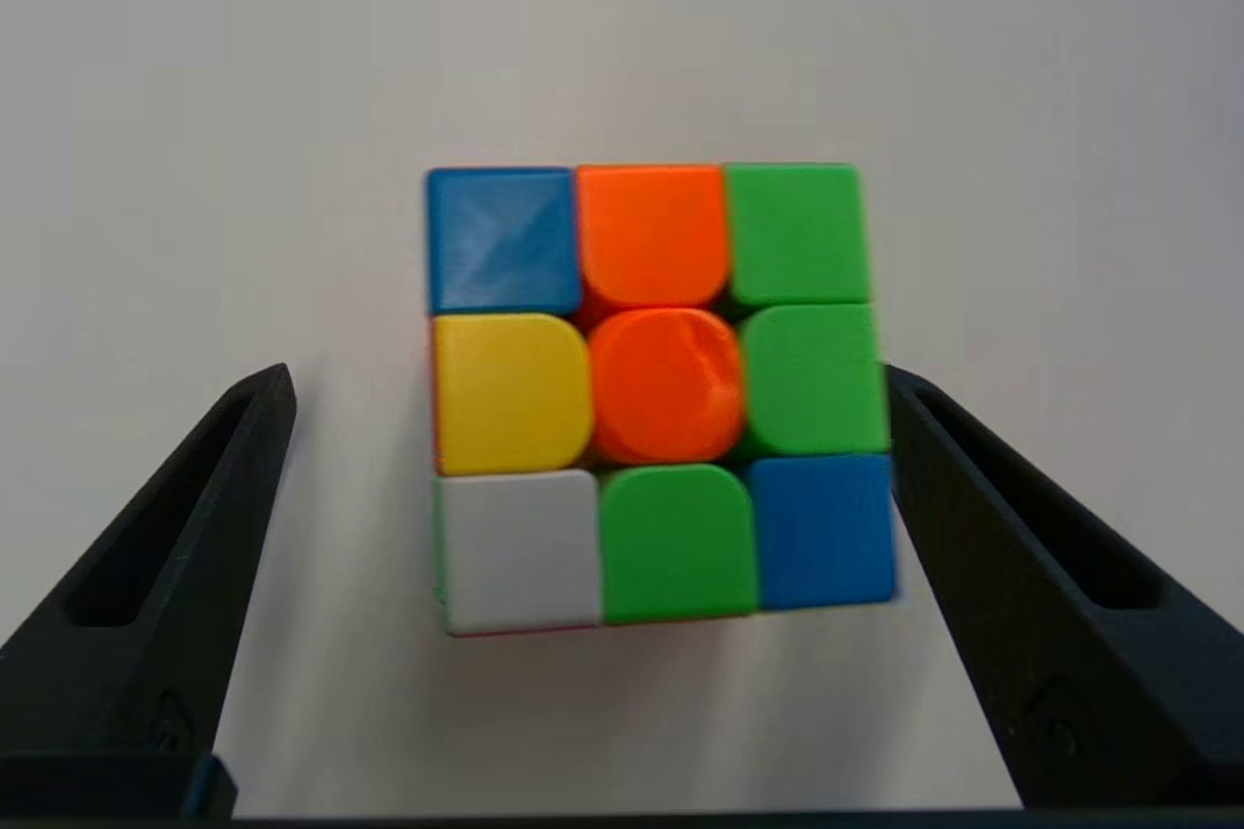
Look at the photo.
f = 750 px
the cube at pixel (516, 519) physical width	0.7 inches
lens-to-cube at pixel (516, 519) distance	3.4 inches
